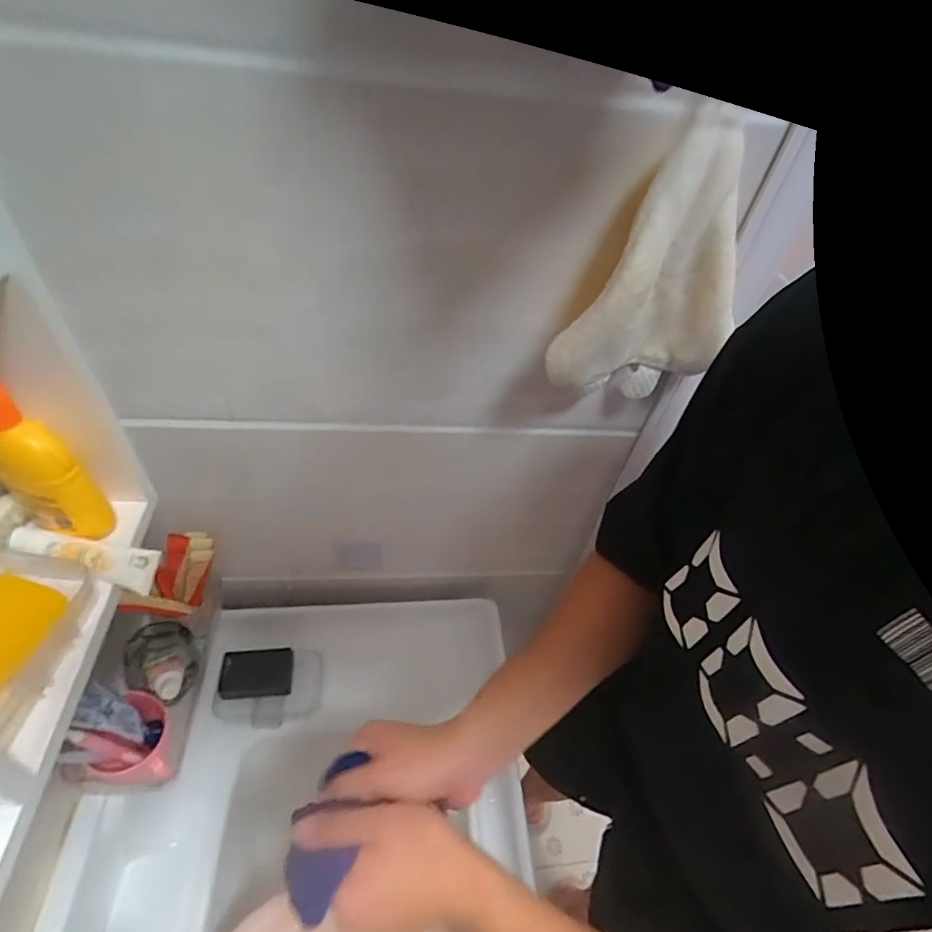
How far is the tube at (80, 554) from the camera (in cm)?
39.3
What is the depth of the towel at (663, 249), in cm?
38.4
